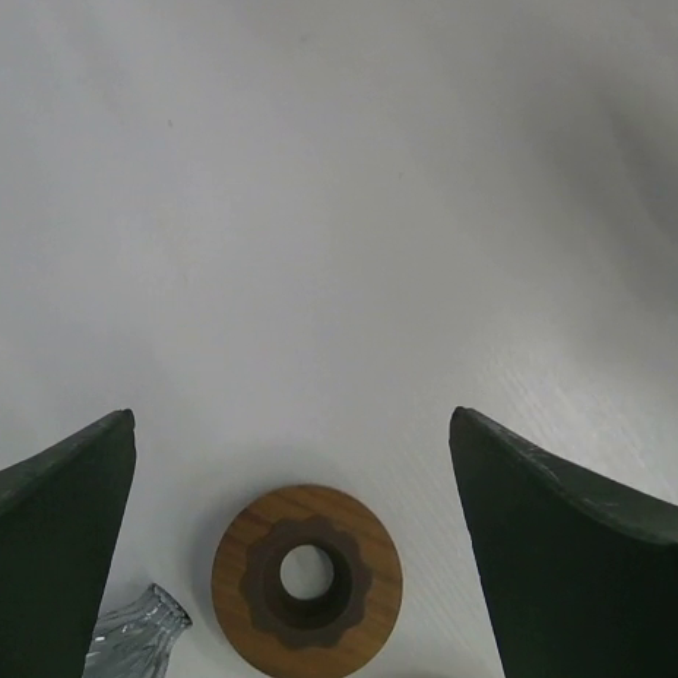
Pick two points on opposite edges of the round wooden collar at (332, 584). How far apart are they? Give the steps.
Actual size ≈ 9.8 cm
Endpoints: (212, 584), (401, 584)
Apparent size = 401 - 212 = 189 px
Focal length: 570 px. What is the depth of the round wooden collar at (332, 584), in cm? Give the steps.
Distance = focal length * actual size / apparent size = 570 * 9.8 / 189 = 29.6 cm
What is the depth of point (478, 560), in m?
0.13
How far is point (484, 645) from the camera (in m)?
0.31
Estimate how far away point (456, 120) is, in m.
0.36
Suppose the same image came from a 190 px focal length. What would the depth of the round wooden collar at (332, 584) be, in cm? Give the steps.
Distance = focal length * actual size / apparent size = 190 * 9.8 / 189 = 9.9 cm
